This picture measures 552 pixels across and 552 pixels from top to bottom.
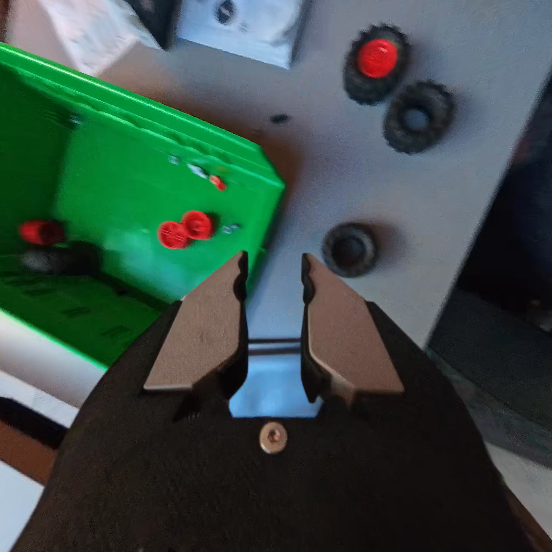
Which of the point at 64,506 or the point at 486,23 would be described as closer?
the point at 64,506

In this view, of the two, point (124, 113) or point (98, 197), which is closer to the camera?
point (124, 113)

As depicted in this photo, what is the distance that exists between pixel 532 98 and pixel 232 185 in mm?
297

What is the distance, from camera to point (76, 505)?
0.042 meters

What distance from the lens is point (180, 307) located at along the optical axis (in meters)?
0.091

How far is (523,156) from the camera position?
0.283m

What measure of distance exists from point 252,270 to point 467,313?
25.3 centimetres

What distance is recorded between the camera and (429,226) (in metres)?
0.239

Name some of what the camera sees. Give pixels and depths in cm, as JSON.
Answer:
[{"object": "green bin", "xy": [119, 185], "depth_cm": 28.0}, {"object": "rimmed tyre", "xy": [377, 63], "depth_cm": 21.0}]

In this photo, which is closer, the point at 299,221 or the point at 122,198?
the point at 299,221

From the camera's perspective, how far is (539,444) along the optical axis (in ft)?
2.915

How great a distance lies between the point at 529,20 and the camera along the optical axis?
208 mm

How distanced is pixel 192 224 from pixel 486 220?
15.72 inches

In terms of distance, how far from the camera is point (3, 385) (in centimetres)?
33.9

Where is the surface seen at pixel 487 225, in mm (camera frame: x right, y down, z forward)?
(300, -72, 329)

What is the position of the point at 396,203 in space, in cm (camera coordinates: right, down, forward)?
(12.5, -7.5, 24.1)

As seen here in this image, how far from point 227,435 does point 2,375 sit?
0.495 metres

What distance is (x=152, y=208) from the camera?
0.278 meters
